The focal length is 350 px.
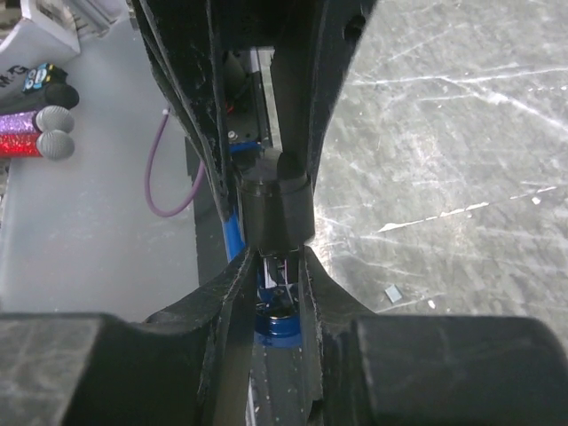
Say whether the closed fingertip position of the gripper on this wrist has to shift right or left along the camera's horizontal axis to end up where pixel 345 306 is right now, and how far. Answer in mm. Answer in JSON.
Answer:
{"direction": "right", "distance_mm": 18}

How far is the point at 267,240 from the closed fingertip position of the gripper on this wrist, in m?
0.026

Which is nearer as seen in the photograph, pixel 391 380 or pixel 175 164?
pixel 391 380

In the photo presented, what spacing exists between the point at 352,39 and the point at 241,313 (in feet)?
0.304

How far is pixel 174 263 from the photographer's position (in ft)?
1.473

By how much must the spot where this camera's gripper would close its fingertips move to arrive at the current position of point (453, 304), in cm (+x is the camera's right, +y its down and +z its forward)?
(16.2, 7.1, 18.3)

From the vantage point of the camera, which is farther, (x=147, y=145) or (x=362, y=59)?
(x=147, y=145)

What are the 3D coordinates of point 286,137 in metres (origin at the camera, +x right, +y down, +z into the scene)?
(-0.002, -0.033, 0.154)

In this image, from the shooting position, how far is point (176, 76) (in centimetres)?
10.6

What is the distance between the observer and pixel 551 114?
354mm

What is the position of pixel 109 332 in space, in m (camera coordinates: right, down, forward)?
(-0.017, 0.011, 0.033)

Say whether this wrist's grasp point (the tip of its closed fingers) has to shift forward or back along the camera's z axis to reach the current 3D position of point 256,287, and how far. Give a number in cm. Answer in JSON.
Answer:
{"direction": "back", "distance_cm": 5.2}

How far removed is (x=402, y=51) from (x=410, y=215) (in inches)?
8.47

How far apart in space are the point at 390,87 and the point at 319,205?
171mm

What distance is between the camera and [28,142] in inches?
22.73

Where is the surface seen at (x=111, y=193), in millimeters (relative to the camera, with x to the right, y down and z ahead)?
(-270, -26, 523)

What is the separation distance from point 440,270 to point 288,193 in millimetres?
277

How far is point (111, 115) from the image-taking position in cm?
57.6

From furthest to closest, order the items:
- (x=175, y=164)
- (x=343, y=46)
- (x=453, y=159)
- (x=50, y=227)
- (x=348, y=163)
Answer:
(x=50, y=227), (x=175, y=164), (x=348, y=163), (x=453, y=159), (x=343, y=46)

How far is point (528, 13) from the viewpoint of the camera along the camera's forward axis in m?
0.395

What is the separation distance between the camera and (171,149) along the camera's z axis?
1.667 ft

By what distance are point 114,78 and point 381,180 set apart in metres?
0.503

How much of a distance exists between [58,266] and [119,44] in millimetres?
405

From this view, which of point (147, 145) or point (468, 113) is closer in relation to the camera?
point (468, 113)

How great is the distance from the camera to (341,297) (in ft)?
0.289

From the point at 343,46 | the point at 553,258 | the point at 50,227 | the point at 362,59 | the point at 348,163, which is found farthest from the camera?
the point at 50,227

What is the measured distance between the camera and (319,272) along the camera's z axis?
109 millimetres
